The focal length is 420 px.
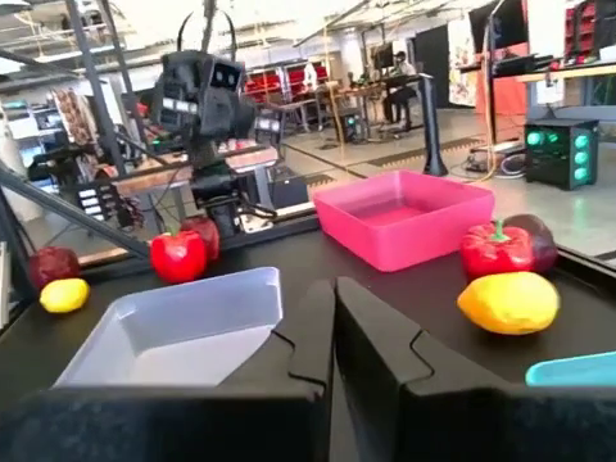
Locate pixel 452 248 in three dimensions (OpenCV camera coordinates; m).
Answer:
(0.190, 0.023, 0.562)

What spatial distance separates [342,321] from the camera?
0.294ft

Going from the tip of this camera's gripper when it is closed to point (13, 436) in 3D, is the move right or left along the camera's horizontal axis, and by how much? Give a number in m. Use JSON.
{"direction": "left", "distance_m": 0.030}

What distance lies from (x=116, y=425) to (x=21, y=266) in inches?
31.27

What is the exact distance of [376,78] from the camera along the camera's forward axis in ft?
16.882

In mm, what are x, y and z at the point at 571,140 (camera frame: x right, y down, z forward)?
(1921, -661, 3133)

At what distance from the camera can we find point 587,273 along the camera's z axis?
1.452 ft

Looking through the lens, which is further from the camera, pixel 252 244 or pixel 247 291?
pixel 252 244

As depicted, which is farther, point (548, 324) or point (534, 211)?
point (534, 211)

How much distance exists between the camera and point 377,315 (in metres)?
0.083

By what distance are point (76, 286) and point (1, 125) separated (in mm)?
4661

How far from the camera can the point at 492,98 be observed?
396.0 cm

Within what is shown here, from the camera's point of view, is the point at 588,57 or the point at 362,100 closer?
the point at 588,57

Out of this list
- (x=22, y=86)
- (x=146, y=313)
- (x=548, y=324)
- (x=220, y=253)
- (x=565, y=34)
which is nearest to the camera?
(x=548, y=324)

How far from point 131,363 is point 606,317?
1.528ft

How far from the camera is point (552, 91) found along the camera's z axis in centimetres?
348.6

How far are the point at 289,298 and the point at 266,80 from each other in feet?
15.916

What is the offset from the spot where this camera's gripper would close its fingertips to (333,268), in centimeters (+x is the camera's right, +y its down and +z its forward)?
(3.0, 3.5, 48.5)

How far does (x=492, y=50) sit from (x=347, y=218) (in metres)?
3.801

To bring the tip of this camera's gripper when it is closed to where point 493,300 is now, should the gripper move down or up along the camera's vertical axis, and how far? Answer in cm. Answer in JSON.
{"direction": "down", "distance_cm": 4.2}

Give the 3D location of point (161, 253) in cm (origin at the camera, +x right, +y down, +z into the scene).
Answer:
(-23.4, 3.6, 65.1)

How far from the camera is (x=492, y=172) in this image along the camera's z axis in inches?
154.90

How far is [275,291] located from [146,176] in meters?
1.804

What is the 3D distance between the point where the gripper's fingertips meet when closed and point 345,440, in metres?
0.233

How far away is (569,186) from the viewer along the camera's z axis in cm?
322.7

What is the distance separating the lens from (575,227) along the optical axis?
2.592 metres

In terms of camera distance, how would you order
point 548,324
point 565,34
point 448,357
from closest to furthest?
point 448,357 → point 548,324 → point 565,34
